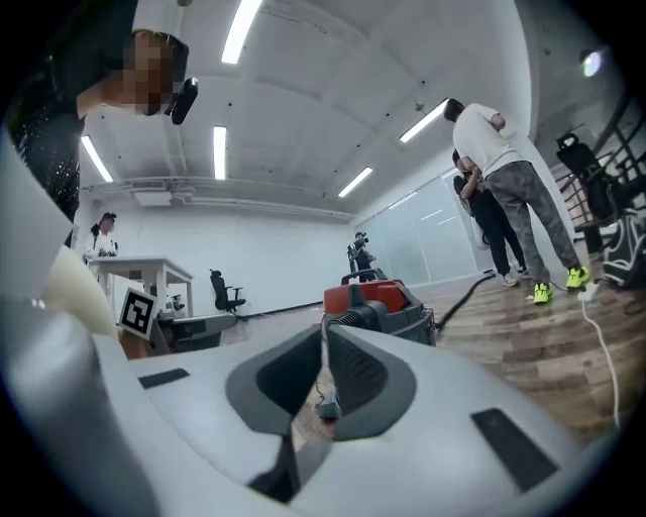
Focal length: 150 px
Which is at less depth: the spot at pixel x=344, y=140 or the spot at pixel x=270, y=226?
It's the spot at pixel x=344, y=140.
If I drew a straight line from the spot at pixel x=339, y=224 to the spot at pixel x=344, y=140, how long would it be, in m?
Around 2.94 m.
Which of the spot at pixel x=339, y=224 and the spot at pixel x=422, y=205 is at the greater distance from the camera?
The spot at pixel x=339, y=224, it's more distant.
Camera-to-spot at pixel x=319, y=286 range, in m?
Close to 4.64 m.
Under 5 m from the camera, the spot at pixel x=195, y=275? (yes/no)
Yes
